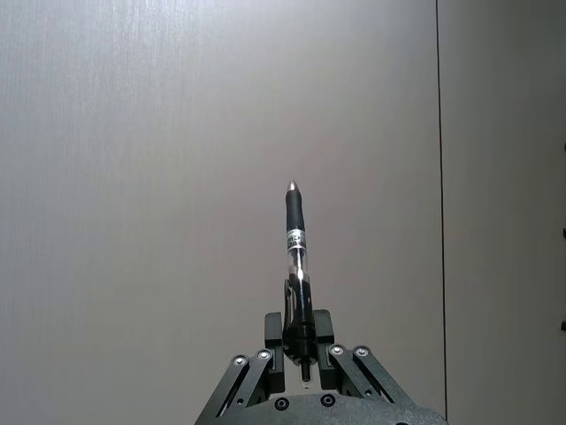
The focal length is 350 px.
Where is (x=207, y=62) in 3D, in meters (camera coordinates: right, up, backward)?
(-0.083, 0.155, -0.371)

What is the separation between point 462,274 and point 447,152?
0.674 feet

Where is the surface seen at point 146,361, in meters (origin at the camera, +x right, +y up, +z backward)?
(-0.124, -0.138, -0.309)

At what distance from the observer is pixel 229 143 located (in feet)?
1.23

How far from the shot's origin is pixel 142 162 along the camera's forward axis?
32.6 cm

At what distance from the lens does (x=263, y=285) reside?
0.38 metres

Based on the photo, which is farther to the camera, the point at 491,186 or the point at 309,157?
the point at 491,186

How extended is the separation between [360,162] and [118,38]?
1.035 ft

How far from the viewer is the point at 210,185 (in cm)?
36.0

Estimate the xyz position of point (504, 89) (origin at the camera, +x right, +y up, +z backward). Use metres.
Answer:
(0.456, 0.243, -0.715)

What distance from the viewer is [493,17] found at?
2.347 ft

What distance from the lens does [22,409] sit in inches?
10.20

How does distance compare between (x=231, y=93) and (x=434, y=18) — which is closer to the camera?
(x=231, y=93)

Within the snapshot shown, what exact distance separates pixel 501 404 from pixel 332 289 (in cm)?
44.6

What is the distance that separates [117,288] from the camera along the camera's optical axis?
11.95 inches

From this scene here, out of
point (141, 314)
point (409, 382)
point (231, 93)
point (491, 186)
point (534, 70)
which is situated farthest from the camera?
point (534, 70)

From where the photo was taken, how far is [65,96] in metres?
0.30

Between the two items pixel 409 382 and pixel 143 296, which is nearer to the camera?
pixel 143 296

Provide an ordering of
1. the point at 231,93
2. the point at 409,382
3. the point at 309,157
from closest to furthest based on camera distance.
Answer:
1. the point at 231,93
2. the point at 309,157
3. the point at 409,382

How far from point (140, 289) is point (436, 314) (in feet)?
1.43

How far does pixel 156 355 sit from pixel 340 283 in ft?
0.74

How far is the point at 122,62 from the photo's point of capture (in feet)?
1.07

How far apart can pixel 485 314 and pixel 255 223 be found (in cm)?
47.5
